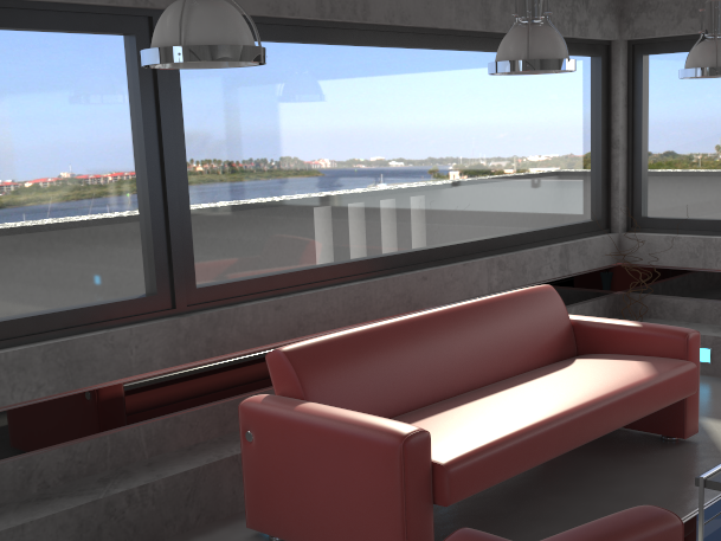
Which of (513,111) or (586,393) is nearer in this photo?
(586,393)

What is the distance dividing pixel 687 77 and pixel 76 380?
3.68m

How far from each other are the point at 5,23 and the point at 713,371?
17.3 ft

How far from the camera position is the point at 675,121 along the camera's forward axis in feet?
26.6

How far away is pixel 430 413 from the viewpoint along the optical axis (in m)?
5.04

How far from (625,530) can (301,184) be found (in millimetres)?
3447

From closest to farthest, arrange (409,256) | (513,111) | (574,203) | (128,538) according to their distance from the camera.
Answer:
(128,538) → (409,256) → (513,111) → (574,203)

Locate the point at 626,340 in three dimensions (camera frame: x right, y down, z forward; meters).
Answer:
(1.57, 0.41, 6.10)

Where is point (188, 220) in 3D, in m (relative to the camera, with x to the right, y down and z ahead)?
(-0.87, -0.25, 5.43)

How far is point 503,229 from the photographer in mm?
7468

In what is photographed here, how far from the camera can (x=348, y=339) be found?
201 inches

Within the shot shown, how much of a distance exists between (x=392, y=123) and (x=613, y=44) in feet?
8.33

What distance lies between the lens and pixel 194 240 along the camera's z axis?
18.2 ft

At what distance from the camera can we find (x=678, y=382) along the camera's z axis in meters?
5.62

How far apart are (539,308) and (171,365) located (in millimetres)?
2204

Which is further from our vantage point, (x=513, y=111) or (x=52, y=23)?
(x=513, y=111)

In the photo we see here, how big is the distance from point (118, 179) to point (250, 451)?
1.48 m

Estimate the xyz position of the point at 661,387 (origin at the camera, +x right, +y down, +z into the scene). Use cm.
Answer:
(160, 62, 548)

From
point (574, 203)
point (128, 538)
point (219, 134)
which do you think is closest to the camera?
point (128, 538)

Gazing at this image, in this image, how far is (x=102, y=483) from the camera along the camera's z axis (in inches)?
191

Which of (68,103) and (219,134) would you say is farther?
(219,134)

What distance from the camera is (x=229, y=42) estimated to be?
327 centimetres

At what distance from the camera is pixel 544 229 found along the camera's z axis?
7743 millimetres
